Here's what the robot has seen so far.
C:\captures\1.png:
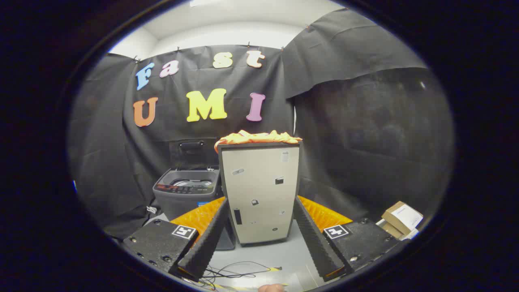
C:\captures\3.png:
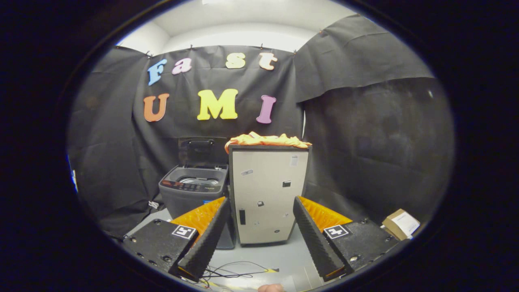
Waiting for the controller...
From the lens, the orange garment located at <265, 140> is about fifty-eight centimetres away.
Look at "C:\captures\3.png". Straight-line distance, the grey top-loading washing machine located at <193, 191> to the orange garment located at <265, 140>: forty-five centimetres.
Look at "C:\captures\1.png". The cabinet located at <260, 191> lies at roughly sixty centimetres from the camera.
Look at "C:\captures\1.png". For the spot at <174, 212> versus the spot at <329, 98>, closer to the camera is the spot at <174, 212>.
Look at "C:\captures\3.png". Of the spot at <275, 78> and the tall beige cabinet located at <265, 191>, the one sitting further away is the spot at <275, 78>.
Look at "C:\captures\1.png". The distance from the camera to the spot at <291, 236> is eighty centimetres.
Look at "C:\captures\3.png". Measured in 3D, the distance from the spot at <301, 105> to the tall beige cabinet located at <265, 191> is ninety-five centimetres.
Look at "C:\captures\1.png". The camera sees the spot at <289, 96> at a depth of one hundred seven centimetres.
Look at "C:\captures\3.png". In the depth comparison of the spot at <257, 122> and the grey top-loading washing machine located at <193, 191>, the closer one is the grey top-loading washing machine located at <193, 191>.
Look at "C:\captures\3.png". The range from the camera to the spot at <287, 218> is sixty-seven centimetres.
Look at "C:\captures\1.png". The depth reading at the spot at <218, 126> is one hundred seven centimetres.
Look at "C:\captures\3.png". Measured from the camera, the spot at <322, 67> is seventy-one centimetres away.
